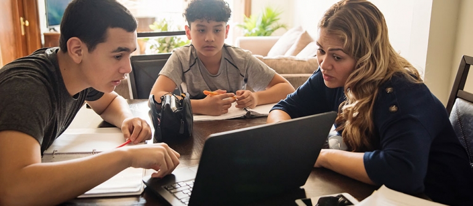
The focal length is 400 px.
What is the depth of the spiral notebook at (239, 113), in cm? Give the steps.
Edge pixels: (194, 114), (271, 108)
True size across the view ~ 30.7 cm
Apparent size = sqrt((271 - 194)**2 + (114 - 108)**2) = 77 px
Distance = focal length * true size / apparent size = 400 * 30.7 / 77 = 159.5 cm
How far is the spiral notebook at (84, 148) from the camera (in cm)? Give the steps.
Edge pixels: (42, 157), (144, 187)
True size across the view ~ 30.0 cm
Apparent size = sqrt((144 - 42)**2 + (187 - 157)**2) = 106 px
Distance = focal length * true size / apparent size = 400 * 30.0 / 106 = 113.2 cm
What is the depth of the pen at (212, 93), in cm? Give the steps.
Edge pixels: (203, 91), (220, 93)
True size across the view ~ 7.3 cm
Apparent size = sqrt((220 - 203)**2 + (93 - 91)**2) = 17 px
Distance = focal length * true size / apparent size = 400 * 7.3 / 17 = 171.8 cm
